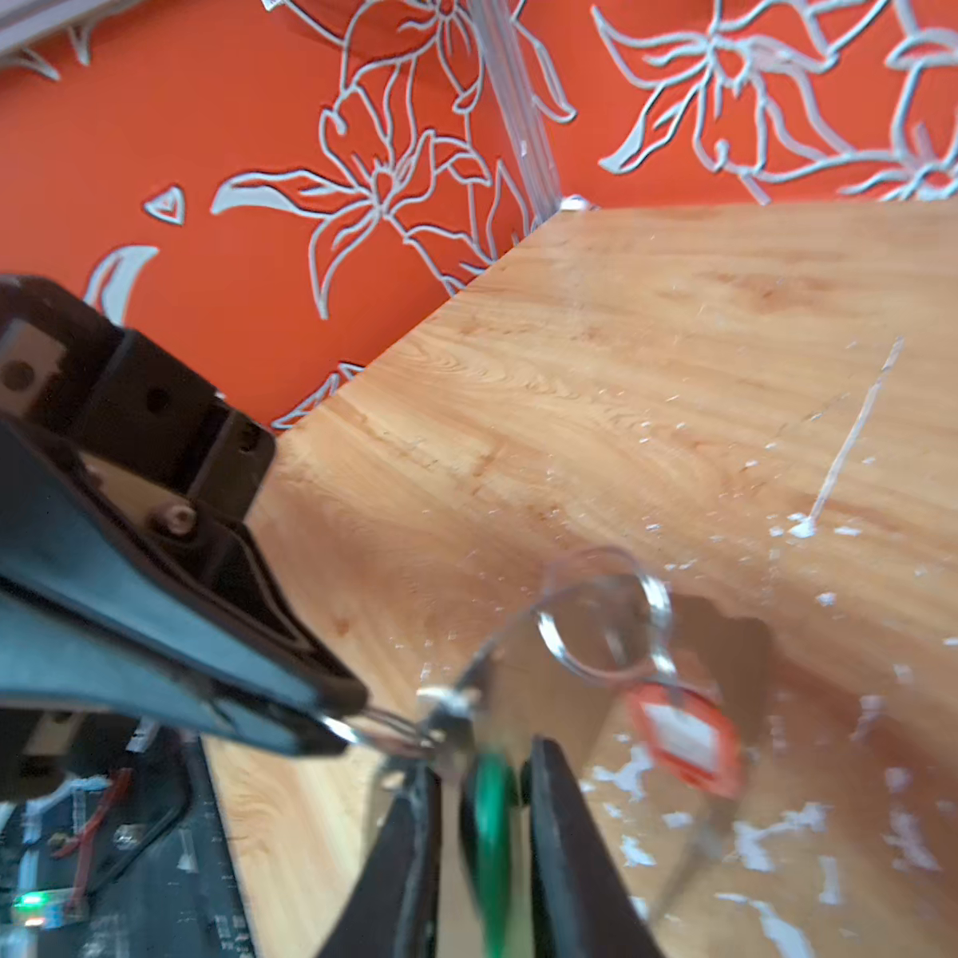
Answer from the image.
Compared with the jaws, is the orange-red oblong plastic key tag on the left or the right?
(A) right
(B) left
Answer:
(A) right
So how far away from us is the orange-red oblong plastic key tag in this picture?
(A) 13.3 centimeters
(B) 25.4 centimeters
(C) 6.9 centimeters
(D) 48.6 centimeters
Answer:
(B) 25.4 centimeters
